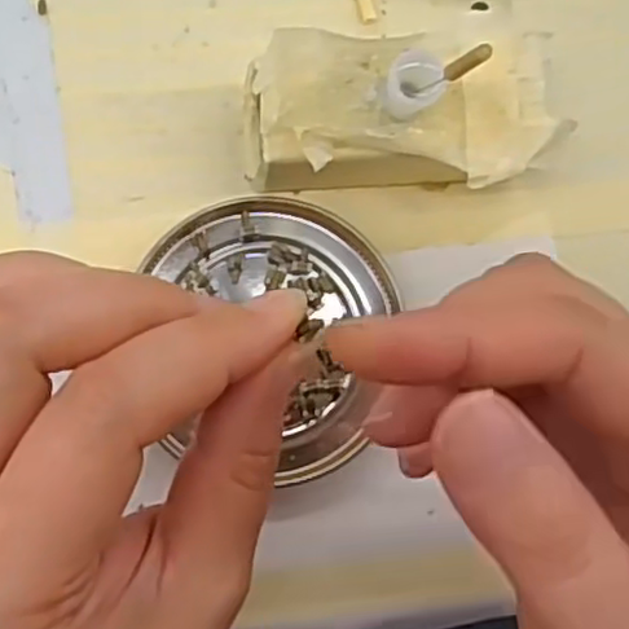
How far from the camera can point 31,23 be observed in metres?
0.25

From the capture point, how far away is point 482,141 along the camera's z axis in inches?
8.84

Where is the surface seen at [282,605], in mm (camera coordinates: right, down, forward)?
(-9, 82, 241)

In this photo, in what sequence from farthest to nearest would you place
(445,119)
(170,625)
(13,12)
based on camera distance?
(13,12) → (445,119) → (170,625)

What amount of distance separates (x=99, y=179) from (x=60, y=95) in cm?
2.9

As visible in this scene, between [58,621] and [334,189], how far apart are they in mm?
149

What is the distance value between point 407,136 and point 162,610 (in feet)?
0.43

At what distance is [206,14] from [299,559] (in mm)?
165

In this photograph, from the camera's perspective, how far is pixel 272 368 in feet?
0.52

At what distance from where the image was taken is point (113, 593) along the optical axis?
160mm

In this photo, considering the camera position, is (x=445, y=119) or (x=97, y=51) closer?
(x=445, y=119)

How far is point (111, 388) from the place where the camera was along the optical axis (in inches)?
5.43

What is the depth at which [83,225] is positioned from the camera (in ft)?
0.80

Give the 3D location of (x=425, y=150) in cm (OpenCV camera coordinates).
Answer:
(2.9, -4.4, 22.4)

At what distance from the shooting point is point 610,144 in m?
0.27

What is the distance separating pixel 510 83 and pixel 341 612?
0.15 m

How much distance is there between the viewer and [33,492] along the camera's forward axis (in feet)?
0.45

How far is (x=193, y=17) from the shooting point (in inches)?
10.00

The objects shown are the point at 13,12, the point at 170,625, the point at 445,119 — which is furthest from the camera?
the point at 13,12

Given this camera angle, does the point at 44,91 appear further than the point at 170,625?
Yes

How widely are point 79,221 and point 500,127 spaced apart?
4.80 inches

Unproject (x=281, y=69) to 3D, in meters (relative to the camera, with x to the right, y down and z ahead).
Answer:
(-0.009, -0.063, 0.212)
